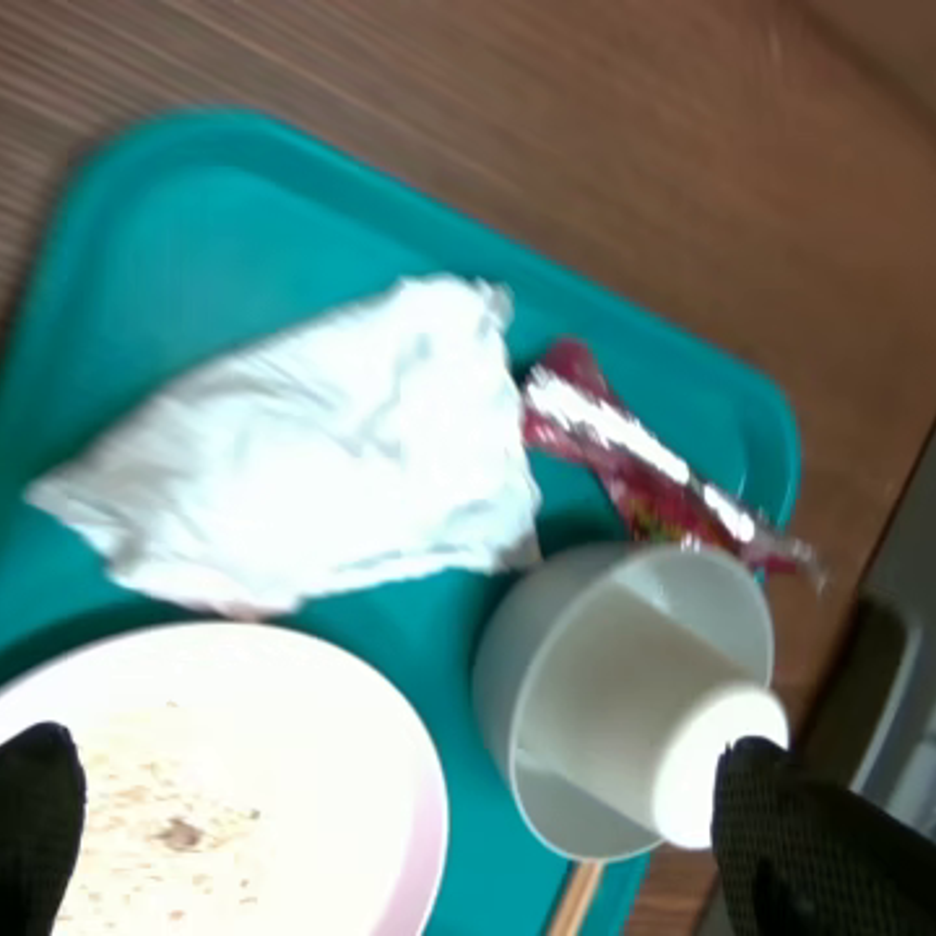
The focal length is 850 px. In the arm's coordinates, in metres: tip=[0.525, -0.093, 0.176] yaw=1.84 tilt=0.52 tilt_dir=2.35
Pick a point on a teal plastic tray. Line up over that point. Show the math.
Teal plastic tray: pixel (230, 230)
Going straight down, the gripper lands at: (141, 482)
Error right in the image ~ 0.032 m
Error up in the image ~ 0.069 m
Image right, in the arm's axes = (cos(yaw), sin(yaw)) = (cos(1.84), sin(1.84)) = (-0.266, 0.964)
Image up, in the arm's axes = (-sin(yaw), cos(yaw)) = (-0.964, -0.266)
Move = error right * image right + error up * image up = 0.032 * (-0.266, 0.964) + 0.069 * (-0.964, -0.266) = (-0.075, 0.012) m
Goal = tip + move = (0.525, -0.093) + (-0.075, 0.012) = (0.450, -0.081) m
Length of the move = sqrt((-0.075)**2 + 0.012**2) = 0.076 m
Lined up before moving (within 0.02 m)? 0.076 >= 0.02, so no
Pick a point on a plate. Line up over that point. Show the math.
Plate: pixel (287, 690)
Going straight down, the gripper lands at: (141, 482)
Error right in the image ~ 0.041 m
Error up in the image ~ -0.073 m
Image right, in the arm's axes = (cos(yaw), sin(yaw)) = (cos(1.84), sin(1.84)) = (-0.266, 0.964)
Image up, in the arm's axes = (-sin(yaw), cos(yaw)) = (-0.964, -0.266)
Move = error right * image right + error up * image up = 0.041 * (-0.266, 0.964) + (-0.073) * (-0.964, -0.266) = (0.059, 0.059) m
Goal = tip + move = (0.525, -0.093) + (0.059, 0.059) = (0.584, -0.034) m
Length of the move = sqrt(0.059**2 + 0.059**2) = 0.083 m
Lined up before moving (within 0.02 m)? 0.083 >= 0.02, so no
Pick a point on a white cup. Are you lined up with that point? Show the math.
White cup: pixel (646, 700)
Going straight down, the gripper lands at: (141, 482)
Error right in the image ~ 0.137 m
Error up in the image ~ -0.071 m
Image right, in the arm's axes = (cos(yaw), sin(yaw)) = (cos(1.84), sin(1.84)) = (-0.266, 0.964)
Image up, in the arm's axes = (-sin(yaw), cos(yaw)) = (-0.964, -0.266)
Move = error right * image right + error up * image up = 0.137 * (-0.266, 0.964) + (-0.071) * (-0.964, -0.266) = (0.032, 0.151) m
Goal = tip + move = (0.525, -0.093) + (0.032, 0.151) = (0.557, 0.058) m
Length of the move = sqrt(0.032**2 + 0.151**2) = 0.154 m
Lined up (within 0.02 m)? 0.154 >= 0.02, so no
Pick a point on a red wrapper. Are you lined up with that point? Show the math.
Red wrapper: pixel (583, 427)
Going straight down, the gripper lands at: (141, 482)
Error right in the image ~ 0.154 m
Error up in the image ~ 0.004 m
Image right, in the arm's axes = (cos(yaw), sin(yaw)) = (cos(1.84), sin(1.84)) = (-0.266, 0.964)
Image up, in the arm's axes = (-sin(yaw), cos(yaw)) = (-0.964, -0.266)
Move = error right * image right + error up * image up = 0.154 * (-0.266, 0.964) + 0.004 * (-0.964, -0.266) = (-0.045, 0.147) m
Goal = tip + move = (0.525, -0.093) + (-0.045, 0.147) = (0.480, 0.054) m
Length of the move = sqrt((-0.045)**2 + 0.147**2) = 0.154 m
Lined up (within 0.02 m)? 0.154 >= 0.02, so no
